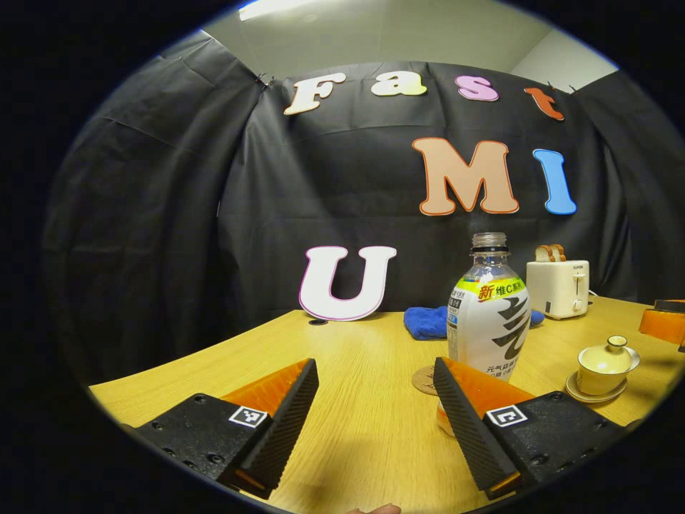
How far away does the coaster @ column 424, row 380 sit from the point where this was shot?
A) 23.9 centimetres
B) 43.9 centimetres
A) 23.9 centimetres
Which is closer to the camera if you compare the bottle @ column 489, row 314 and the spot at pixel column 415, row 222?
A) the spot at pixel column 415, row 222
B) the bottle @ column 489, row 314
B) the bottle @ column 489, row 314
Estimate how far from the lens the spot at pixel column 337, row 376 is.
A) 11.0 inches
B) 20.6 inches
A) 11.0 inches
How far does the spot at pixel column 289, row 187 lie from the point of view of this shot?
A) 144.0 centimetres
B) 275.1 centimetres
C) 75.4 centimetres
C) 75.4 centimetres
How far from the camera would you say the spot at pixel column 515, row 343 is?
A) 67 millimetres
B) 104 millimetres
B) 104 millimetres
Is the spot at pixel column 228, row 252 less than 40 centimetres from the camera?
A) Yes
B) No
B) No
